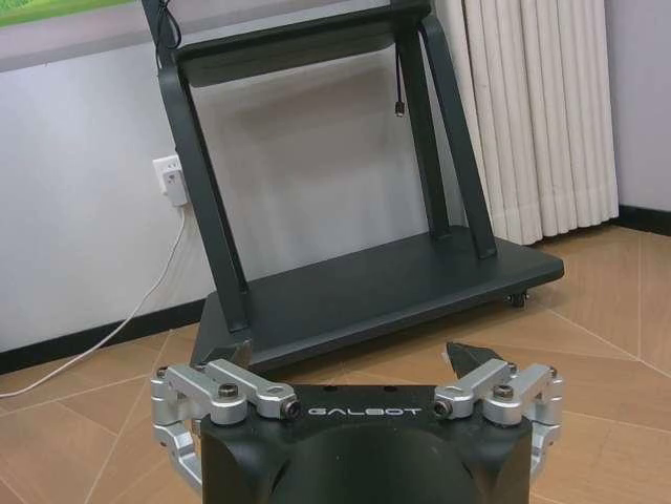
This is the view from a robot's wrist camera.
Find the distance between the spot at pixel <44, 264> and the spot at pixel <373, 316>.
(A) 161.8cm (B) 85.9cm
B
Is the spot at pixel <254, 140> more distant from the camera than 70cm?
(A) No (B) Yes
B
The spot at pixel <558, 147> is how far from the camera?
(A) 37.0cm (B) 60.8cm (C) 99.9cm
C
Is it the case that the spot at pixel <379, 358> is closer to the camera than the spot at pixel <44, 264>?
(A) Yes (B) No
A
